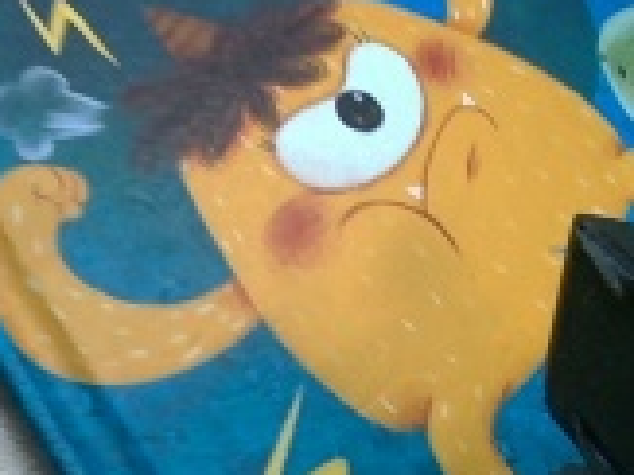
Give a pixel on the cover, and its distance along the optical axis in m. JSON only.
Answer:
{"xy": [379, 161], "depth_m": 0.138}

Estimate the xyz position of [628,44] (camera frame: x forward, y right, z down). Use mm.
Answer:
(175, 59, -37)

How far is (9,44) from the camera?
124 mm

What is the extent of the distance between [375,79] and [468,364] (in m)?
0.051

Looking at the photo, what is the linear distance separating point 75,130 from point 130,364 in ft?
0.121

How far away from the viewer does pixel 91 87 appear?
125 mm

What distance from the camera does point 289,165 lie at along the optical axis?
13.1 centimetres

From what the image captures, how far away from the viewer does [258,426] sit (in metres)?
0.108

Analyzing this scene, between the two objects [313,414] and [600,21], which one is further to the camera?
[600,21]

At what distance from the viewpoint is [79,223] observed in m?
0.113

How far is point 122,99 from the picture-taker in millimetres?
126

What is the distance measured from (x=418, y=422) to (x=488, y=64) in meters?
0.072

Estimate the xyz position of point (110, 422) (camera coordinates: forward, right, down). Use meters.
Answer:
(0.102, -0.026, 0.023)

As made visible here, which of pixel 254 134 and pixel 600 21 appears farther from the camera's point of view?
pixel 600 21

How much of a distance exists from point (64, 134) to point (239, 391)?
0.045 meters

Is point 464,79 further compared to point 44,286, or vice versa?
point 464,79

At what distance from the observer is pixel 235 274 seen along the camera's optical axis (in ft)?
0.388

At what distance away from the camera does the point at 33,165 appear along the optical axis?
4.54 inches
